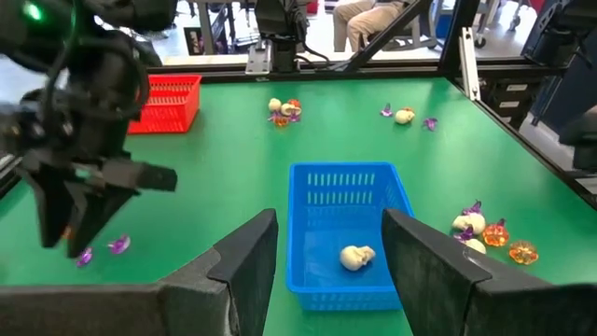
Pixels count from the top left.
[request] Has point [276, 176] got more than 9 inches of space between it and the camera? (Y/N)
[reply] Y
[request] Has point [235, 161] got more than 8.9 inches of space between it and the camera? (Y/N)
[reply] Y
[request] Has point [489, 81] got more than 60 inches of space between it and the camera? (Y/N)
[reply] N
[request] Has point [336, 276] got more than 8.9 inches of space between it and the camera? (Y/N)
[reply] Y
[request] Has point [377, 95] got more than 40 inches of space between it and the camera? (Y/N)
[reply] N
